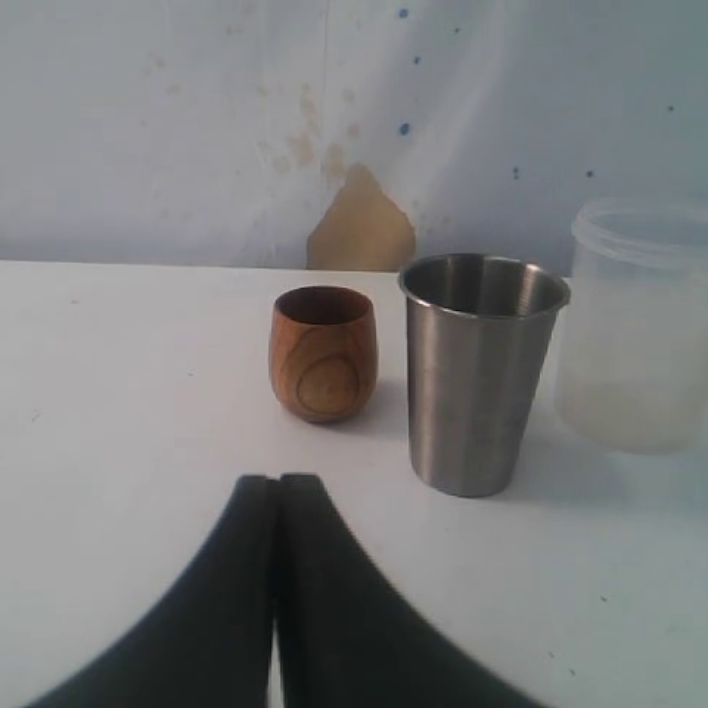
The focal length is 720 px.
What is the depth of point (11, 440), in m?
0.485
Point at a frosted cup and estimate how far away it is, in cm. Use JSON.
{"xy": [645, 325], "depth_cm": 42.8}
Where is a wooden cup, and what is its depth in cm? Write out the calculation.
Position in the image: (323, 353)
Edge pixels: (323, 286), (323, 424)
Apparent size = 424 − 286 = 138 px
Real size ≈ 9.5 cm
Distance from the camera = focal length × real size / apparent size = 720 × 9.5 / 138 = 49.6 cm
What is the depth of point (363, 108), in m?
0.710
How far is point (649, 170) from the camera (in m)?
0.704
